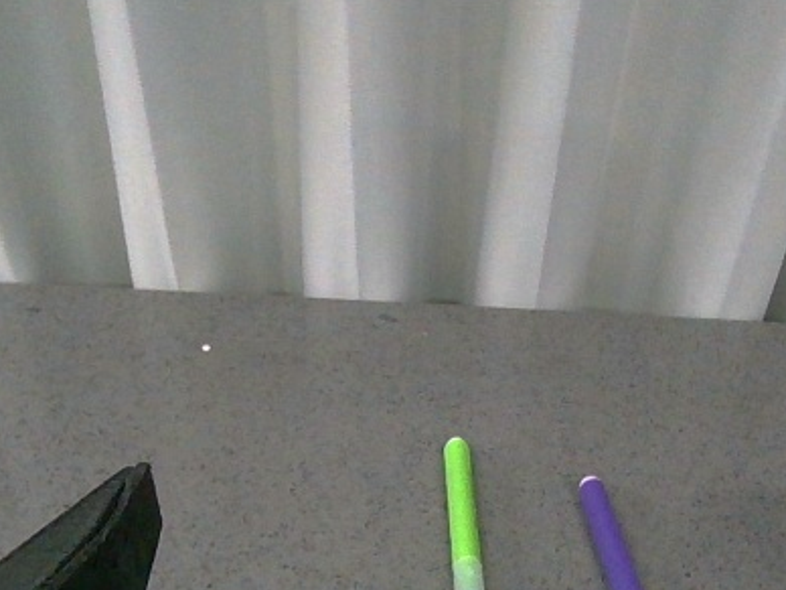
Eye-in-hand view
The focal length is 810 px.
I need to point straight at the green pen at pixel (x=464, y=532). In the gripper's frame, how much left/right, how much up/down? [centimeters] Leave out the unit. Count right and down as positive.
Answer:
[2.6, 24.9]
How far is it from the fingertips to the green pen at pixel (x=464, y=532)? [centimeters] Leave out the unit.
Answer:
35.6
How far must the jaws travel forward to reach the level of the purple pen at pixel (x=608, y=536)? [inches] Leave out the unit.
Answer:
9.9
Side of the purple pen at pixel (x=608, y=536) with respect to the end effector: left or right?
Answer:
right
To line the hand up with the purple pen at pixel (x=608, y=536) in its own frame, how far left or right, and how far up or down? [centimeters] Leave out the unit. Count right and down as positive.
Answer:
[10.5, 25.2]
